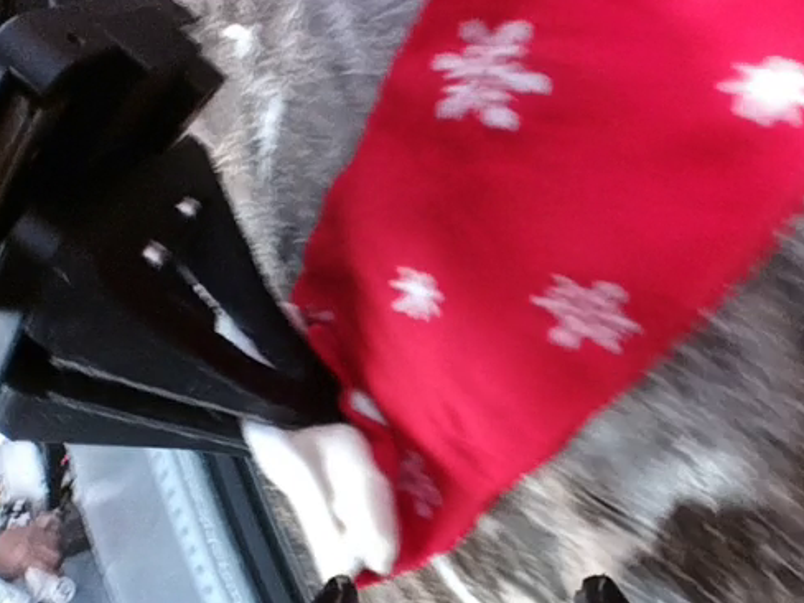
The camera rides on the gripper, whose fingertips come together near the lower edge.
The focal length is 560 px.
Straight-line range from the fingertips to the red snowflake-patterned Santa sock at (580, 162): 7.0 centimeters.
